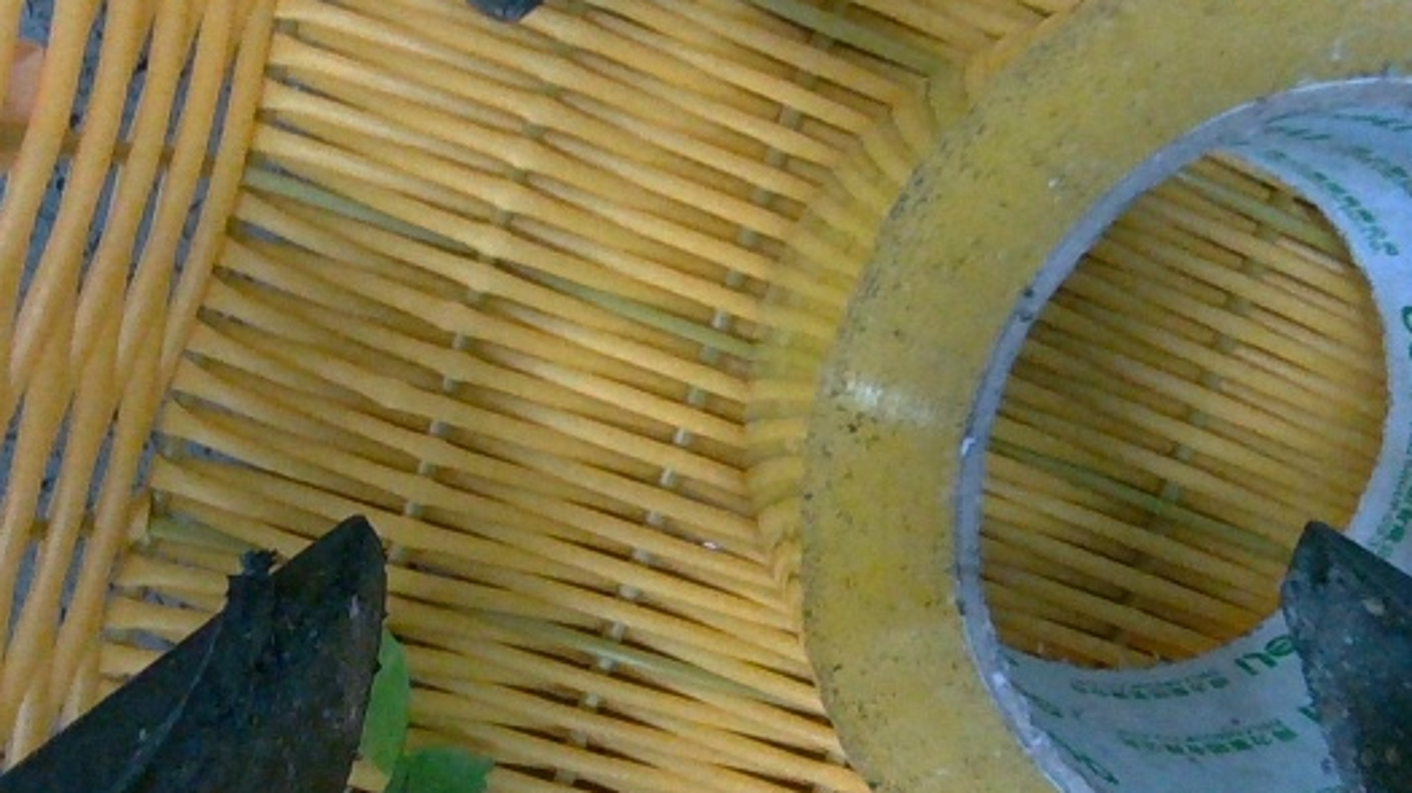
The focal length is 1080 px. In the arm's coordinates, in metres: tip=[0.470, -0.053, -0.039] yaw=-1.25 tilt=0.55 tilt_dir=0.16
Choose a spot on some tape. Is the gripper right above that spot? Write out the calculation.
Tape: at (942, 512)
Where the gripper would land: (833, 560)
Error right in the picture ≈ 0.009 m
Error up in the picture ≈ 0.005 m
Picture right, in the arm's axes = (cos(yaw), sin(yaw)) = (cos(-1.25), sin(-1.25)) = (0.315, -0.949)
Picture up, in the arm's axes = (-sin(yaw), cos(yaw)) = (0.949, 0.315)
Move = error right × picture right + error up × picture up = 0.009 × (0.315, -0.949) + 0.005 × (0.949, 0.315) = (0.008, -0.007) m
New position = tip + move = (0.470, -0.053) + (0.008, -0.007) = (0.478, -0.060) m
Length of the move = √(0.008² + (-0.007)²) = 0.011 m
Lined up (within 0.02 m)? 0.011 < 0.02, so yes
